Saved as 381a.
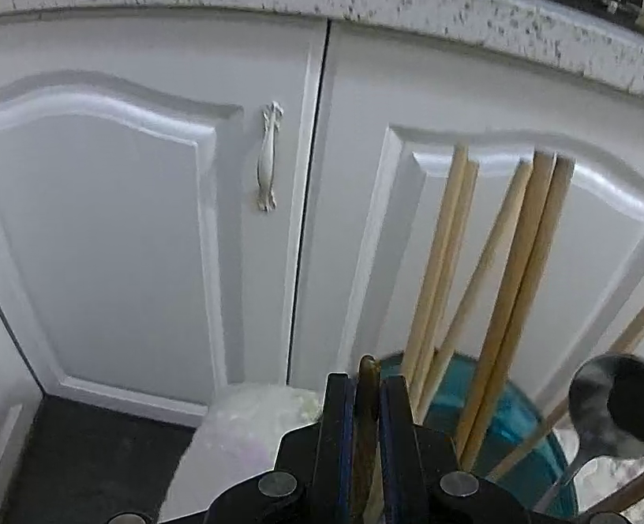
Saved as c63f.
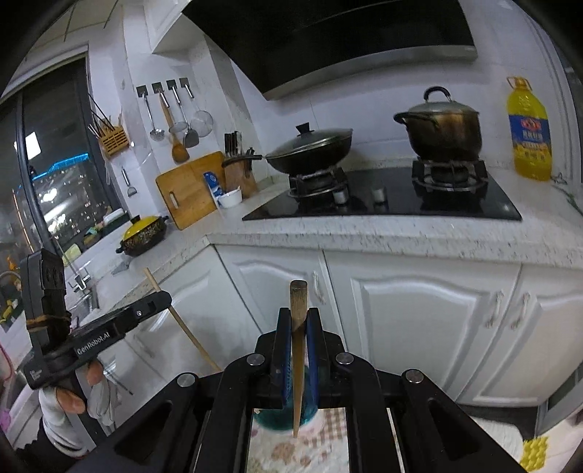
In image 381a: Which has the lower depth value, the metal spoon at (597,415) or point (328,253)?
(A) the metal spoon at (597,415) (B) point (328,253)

A

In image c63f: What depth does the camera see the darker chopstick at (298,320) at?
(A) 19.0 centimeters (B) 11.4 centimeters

B

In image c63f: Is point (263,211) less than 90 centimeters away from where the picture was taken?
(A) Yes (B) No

A

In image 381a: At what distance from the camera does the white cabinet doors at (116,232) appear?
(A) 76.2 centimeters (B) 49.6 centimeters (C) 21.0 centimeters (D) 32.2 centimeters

B

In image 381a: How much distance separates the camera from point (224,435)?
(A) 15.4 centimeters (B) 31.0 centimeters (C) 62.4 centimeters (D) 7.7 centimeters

B

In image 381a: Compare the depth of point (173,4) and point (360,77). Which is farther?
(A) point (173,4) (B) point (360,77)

B

